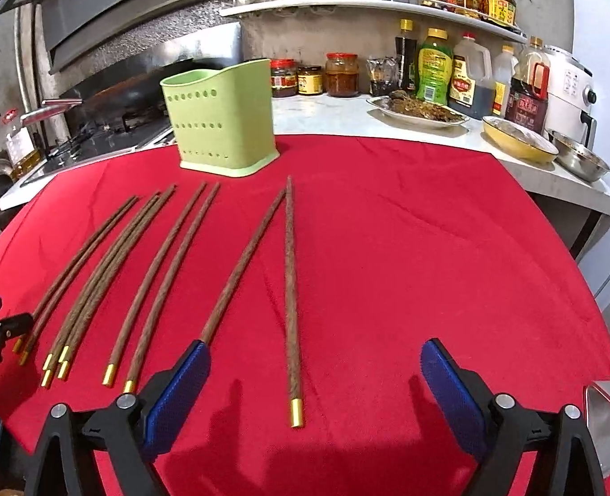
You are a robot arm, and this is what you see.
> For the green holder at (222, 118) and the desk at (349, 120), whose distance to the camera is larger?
The desk
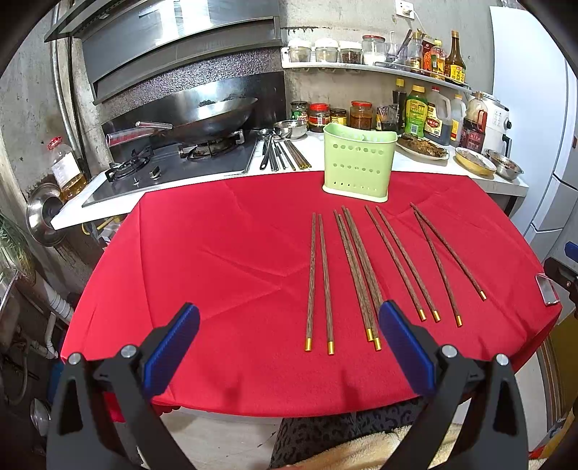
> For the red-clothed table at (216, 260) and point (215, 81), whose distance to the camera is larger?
Point (215, 81)
